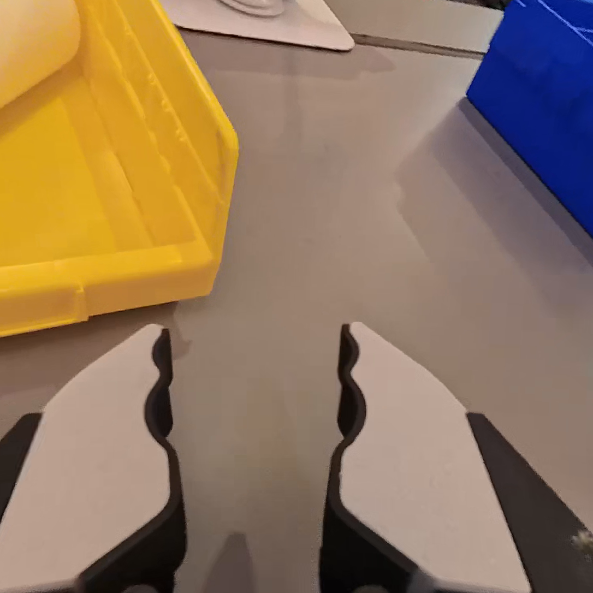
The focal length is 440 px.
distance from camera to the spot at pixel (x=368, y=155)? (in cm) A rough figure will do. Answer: 42 centimeters.
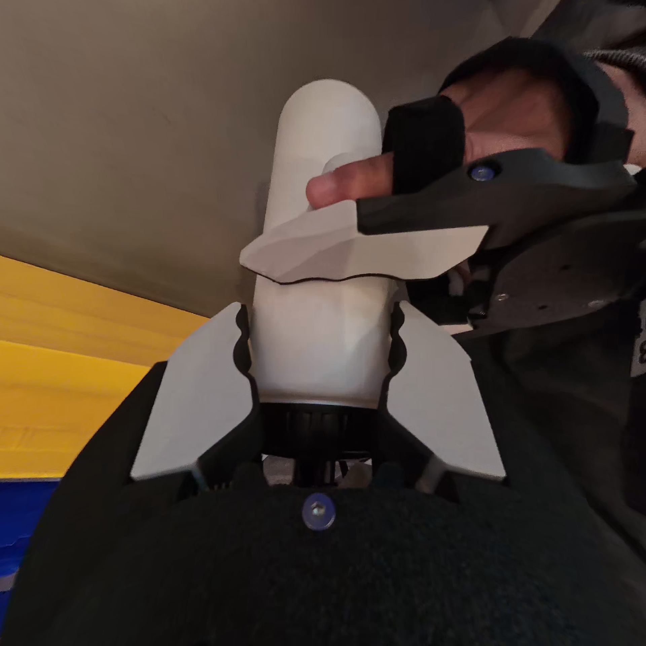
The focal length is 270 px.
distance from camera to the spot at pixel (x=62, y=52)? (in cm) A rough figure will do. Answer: 17 centimeters.
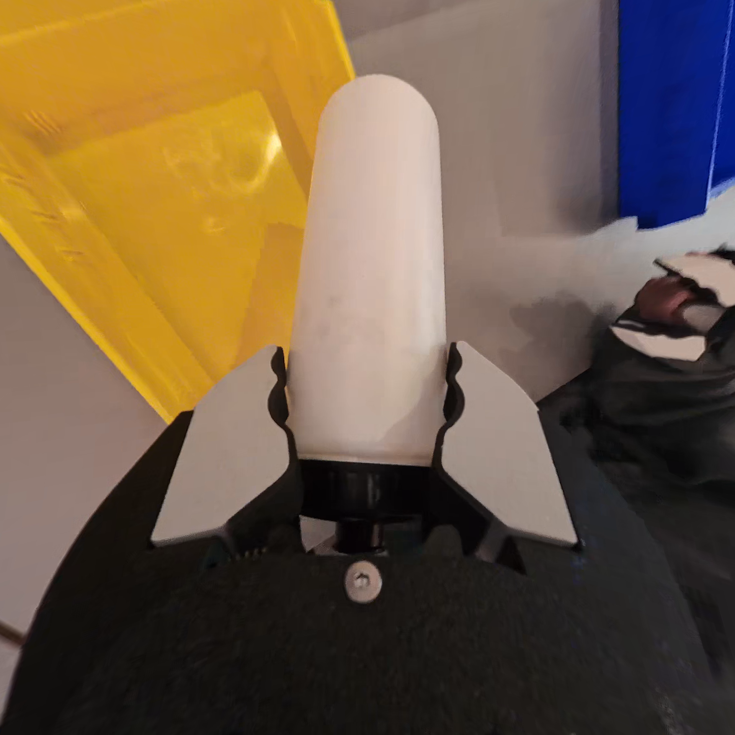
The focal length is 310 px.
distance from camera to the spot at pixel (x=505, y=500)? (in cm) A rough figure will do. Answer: 6 centimeters.
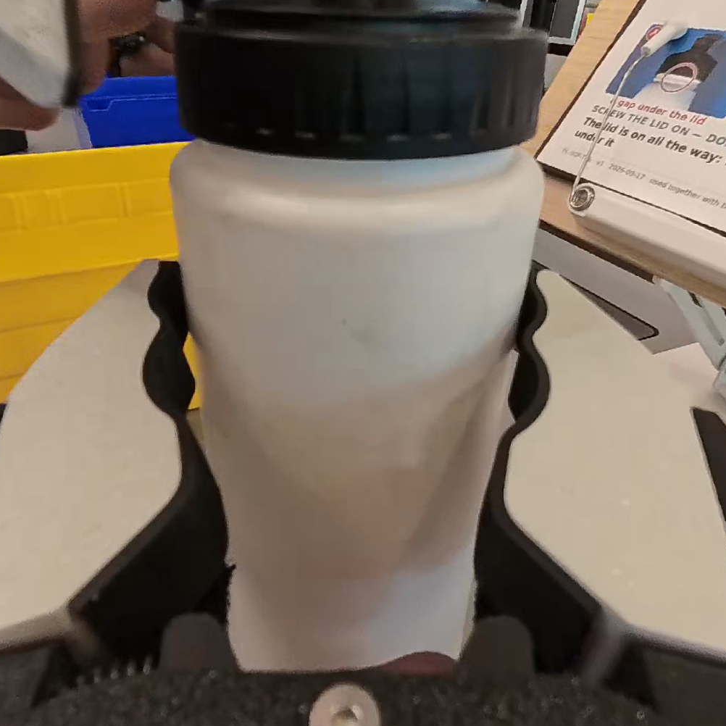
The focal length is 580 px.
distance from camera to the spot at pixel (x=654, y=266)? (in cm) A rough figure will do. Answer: 24 centimeters.
